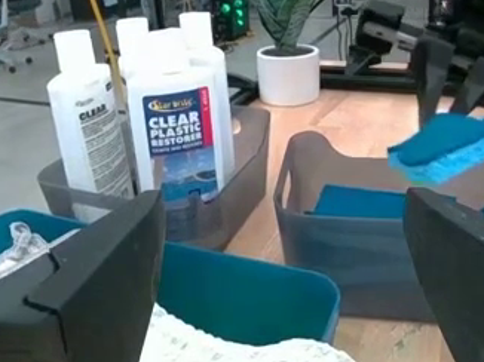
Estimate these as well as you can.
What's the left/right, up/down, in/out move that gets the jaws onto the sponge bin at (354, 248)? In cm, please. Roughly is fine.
right by 7; down by 13; forward by 17
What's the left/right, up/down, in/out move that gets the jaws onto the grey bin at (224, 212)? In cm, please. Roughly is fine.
left by 2; down by 15; forward by 24
